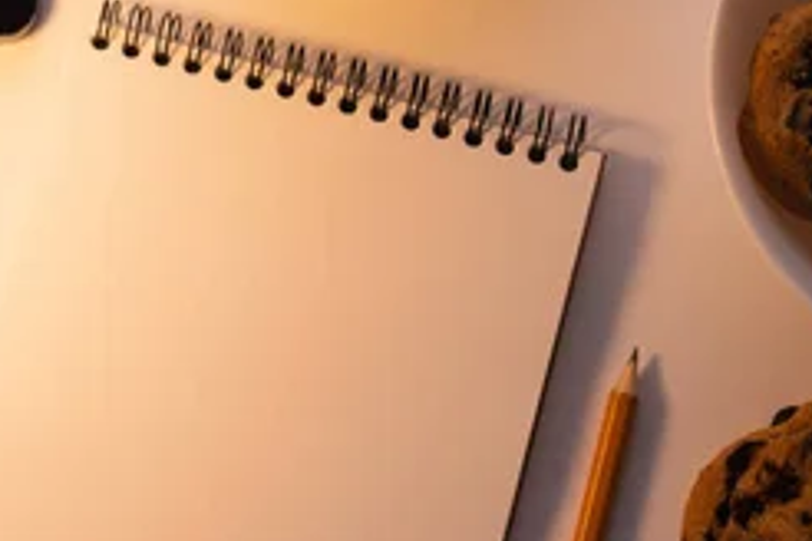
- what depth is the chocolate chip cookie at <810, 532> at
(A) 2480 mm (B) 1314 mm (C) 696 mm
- C
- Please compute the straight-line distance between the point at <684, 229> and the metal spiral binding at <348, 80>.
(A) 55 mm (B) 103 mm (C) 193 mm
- B
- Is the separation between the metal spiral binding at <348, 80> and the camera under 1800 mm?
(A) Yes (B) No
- A
